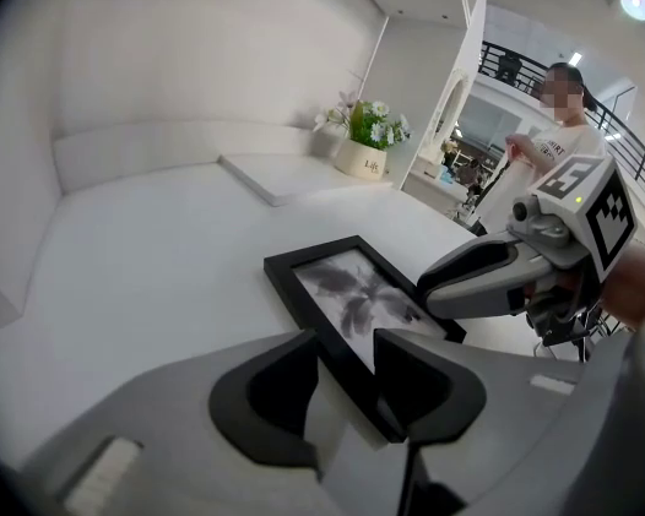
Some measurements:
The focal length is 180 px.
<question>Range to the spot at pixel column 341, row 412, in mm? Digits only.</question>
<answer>95</answer>
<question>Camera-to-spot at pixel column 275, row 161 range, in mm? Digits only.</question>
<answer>355</answer>
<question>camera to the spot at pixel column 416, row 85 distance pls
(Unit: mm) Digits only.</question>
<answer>332</answer>
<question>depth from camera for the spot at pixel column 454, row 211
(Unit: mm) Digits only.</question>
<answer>963</answer>
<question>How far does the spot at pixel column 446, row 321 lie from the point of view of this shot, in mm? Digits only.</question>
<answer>142</answer>
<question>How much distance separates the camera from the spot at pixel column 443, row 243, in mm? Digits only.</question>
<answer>299</answer>
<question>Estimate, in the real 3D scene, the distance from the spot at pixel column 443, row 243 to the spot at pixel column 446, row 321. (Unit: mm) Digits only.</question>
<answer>211</answer>
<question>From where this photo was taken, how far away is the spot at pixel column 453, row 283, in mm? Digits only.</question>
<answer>126</answer>
